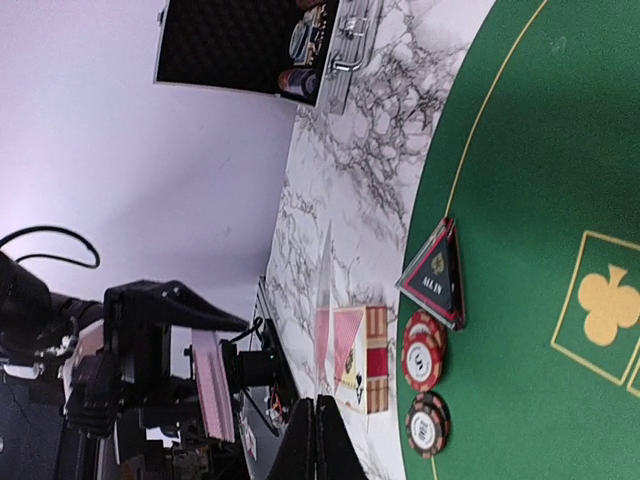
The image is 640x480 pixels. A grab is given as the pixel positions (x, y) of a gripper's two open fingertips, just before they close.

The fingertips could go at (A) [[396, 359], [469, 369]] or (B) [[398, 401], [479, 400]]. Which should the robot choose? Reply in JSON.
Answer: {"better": "A", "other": "slips"}

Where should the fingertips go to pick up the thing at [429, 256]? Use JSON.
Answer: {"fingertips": [[402, 336], [460, 353]]}

